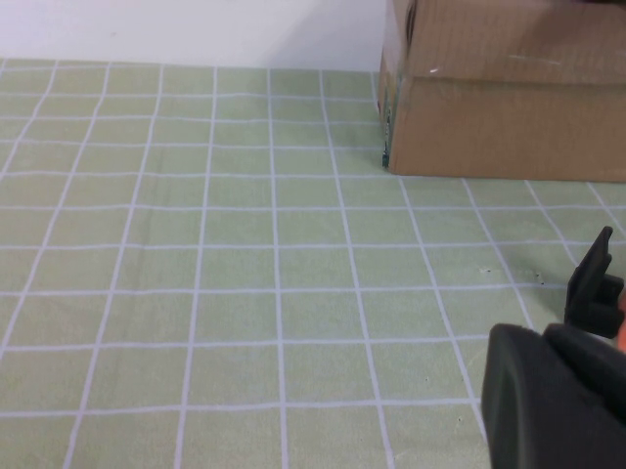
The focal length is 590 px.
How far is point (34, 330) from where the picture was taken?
0.329m

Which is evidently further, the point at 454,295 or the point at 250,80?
the point at 250,80

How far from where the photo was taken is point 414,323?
347 mm

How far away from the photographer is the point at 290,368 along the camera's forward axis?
0.320 meters

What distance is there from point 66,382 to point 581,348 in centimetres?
27.3

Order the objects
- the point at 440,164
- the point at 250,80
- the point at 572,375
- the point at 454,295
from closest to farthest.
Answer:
the point at 572,375 → the point at 454,295 → the point at 440,164 → the point at 250,80

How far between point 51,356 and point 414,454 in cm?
19.4

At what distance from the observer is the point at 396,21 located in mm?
414

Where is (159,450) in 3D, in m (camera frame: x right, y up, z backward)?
(-0.071, -0.096, -0.282)

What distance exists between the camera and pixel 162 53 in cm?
55.8

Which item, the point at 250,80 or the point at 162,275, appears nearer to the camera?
the point at 162,275

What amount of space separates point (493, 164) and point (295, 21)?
0.231 metres

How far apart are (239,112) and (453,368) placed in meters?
0.294

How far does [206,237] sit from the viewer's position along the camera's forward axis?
392 millimetres

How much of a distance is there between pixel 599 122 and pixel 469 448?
252 millimetres

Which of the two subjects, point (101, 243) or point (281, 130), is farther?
point (281, 130)

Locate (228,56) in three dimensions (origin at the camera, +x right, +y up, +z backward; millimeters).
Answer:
(-77, 181, -562)

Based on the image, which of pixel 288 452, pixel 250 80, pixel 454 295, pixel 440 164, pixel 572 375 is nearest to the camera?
pixel 572 375

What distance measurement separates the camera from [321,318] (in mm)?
346

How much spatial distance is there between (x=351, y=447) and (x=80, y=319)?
166mm

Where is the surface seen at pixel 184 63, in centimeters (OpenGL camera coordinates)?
(-11.9, 17.5, -56.9)

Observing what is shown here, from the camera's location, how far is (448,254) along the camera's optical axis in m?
0.391

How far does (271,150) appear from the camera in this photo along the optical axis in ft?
1.541
